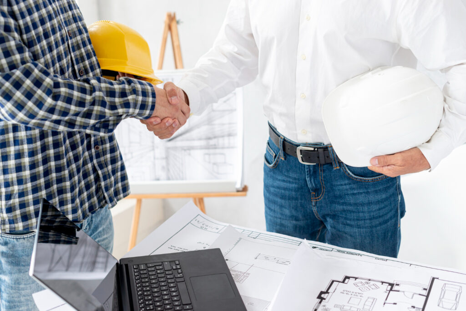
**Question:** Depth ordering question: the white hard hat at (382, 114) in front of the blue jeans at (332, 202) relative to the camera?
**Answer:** yep

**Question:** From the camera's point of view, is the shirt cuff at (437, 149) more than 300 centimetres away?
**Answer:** nope

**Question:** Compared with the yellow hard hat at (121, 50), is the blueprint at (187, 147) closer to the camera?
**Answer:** nope

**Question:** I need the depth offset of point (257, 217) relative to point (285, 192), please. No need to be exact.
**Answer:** 138 centimetres

